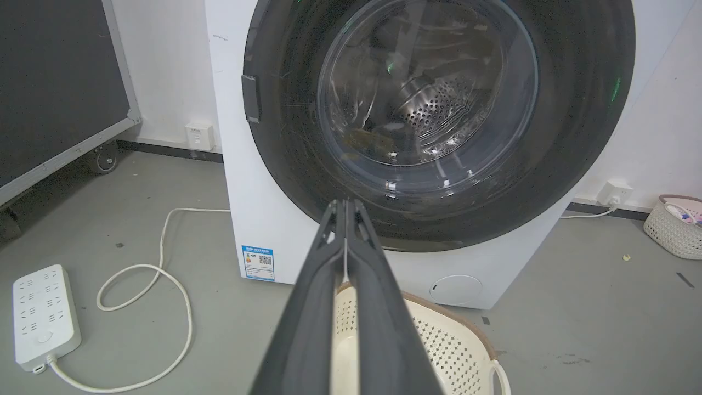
**Question:** In this photo, does the spot at <165, 336> lie less than 120 cm from the point the shot was taken from? Answer yes or no.
**Answer:** yes

**Question:** How far from the camera would you say the spot at <469, 89> is? No need to be exact.
**Answer:** 40 cm

**Question:** Please give distance of the spot at <165, 336> from the spot at <170, 26>. No need to be exact.
**Answer:** 92 cm

**Question:** Quick one: depth of the spot at <391, 186>? No need to be exact.
**Answer:** 48 cm

**Question:** What distance is the spot at <173, 362> from the camera at? No need to be exact.
**Answer:** 50 cm

**Question:** What's the depth of the spot at <170, 26> in this frame? No need to be exact.
**Answer:** 85 cm

